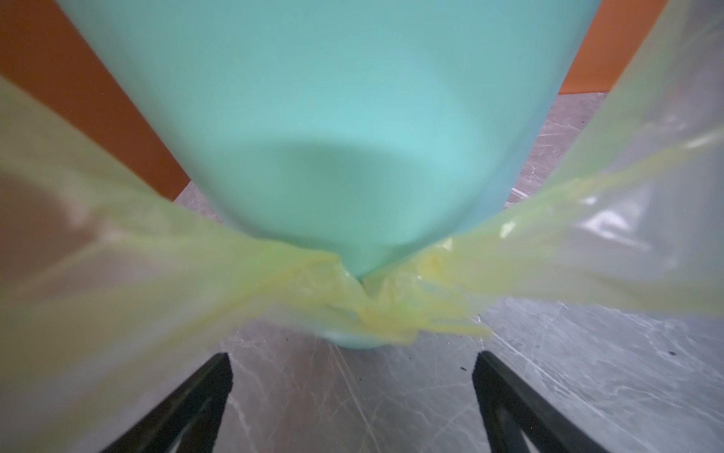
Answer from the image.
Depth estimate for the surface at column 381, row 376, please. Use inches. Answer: 6.0
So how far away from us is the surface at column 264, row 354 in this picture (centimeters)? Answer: 17.0
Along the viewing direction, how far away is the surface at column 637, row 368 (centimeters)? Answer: 14.0
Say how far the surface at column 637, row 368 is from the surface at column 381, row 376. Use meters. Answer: 0.141
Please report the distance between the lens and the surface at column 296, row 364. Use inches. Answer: 6.4
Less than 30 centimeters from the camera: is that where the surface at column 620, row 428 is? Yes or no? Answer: Yes.
